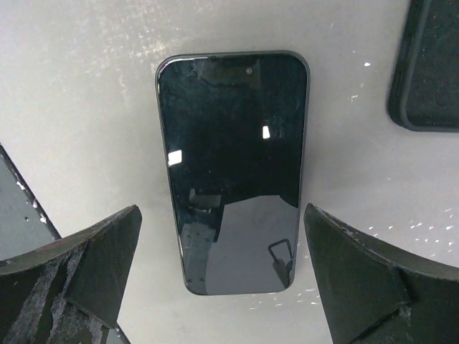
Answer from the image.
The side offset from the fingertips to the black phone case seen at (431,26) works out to 9.7 cm to the right.
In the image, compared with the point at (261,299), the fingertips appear higher.
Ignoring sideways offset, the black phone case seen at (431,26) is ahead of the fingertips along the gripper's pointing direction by 5.3 cm.
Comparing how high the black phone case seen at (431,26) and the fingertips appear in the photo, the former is higher.
